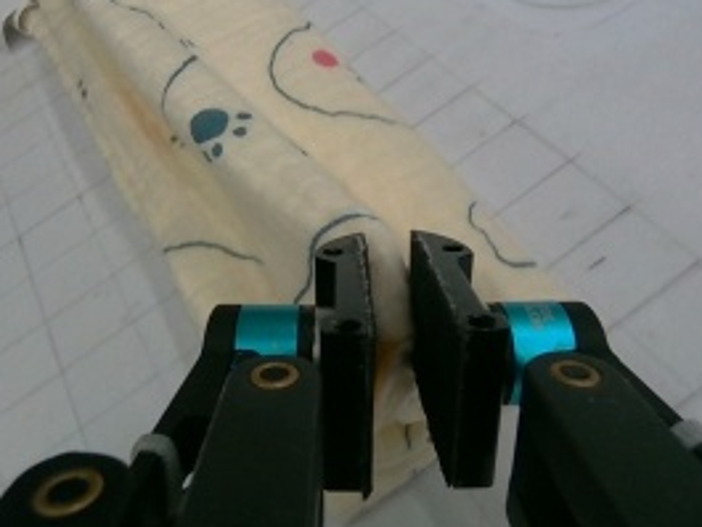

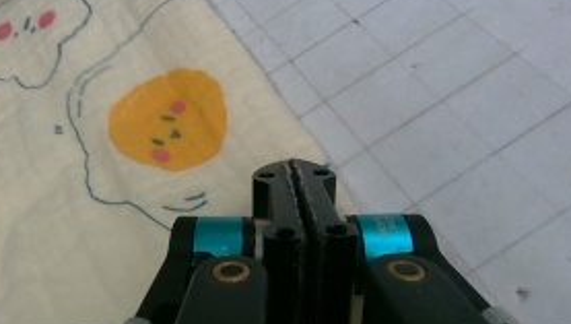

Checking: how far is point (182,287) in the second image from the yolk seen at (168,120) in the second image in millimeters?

That's roughly 72 mm.

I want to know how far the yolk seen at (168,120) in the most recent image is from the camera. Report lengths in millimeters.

134 mm from the camera.

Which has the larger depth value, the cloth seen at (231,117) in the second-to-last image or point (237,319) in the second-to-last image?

The cloth seen at (231,117) in the second-to-last image is the more distant one.

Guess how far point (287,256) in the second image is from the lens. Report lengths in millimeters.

About 74 mm from the camera.

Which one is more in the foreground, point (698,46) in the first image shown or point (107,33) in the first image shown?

It's point (698,46) in the first image shown.

